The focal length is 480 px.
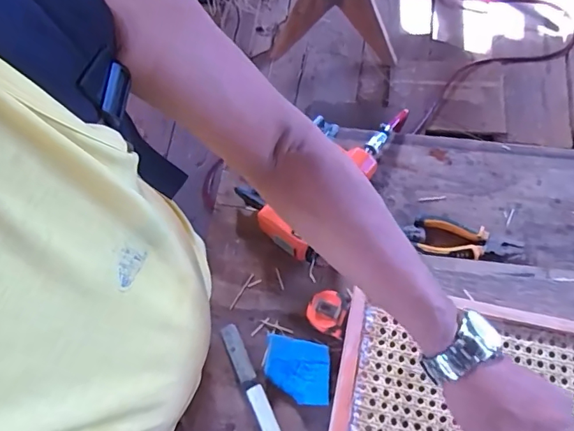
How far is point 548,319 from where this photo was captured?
574 mm

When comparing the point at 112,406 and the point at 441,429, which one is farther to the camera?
the point at 441,429

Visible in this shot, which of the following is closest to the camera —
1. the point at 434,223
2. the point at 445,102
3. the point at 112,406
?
the point at 112,406

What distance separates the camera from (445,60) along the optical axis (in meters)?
1.813

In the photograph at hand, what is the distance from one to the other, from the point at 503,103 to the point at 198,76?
5.311 ft

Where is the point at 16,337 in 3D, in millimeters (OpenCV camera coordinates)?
(-134, 61, 240)

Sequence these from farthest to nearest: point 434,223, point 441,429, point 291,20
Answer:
point 291,20, point 434,223, point 441,429

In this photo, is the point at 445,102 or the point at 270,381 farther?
the point at 445,102

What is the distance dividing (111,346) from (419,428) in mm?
378

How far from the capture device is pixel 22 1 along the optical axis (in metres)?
0.190

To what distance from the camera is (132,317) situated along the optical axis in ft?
1.069

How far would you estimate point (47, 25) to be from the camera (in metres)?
0.202

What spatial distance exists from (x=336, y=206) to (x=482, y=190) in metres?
0.455

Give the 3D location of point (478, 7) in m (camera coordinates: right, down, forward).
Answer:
(0.753, -0.818, 1.902)

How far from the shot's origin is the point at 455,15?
6.283 feet

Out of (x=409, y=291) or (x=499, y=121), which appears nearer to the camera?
(x=409, y=291)

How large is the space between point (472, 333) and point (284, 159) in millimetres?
211

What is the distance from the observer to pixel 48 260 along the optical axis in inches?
9.52

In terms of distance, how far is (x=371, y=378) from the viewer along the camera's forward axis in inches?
22.23

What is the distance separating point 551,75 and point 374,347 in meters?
1.598

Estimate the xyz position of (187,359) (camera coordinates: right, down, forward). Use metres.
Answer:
(-0.088, 0.127, 0.426)

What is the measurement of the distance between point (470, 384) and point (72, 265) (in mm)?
309

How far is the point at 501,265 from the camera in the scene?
2.264 ft
